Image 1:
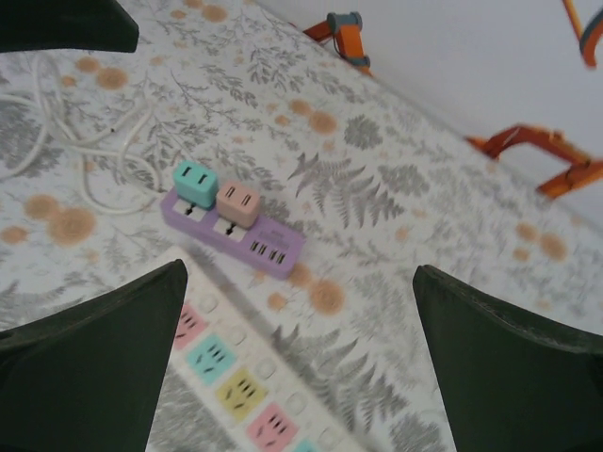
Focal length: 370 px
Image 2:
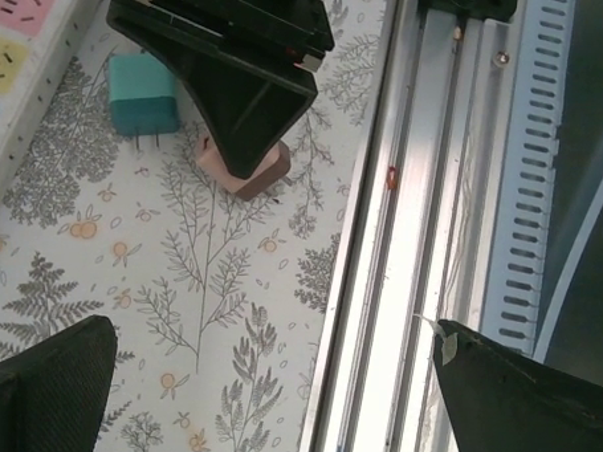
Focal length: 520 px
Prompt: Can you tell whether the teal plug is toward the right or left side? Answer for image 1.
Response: Left

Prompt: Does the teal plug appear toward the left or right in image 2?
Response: Left

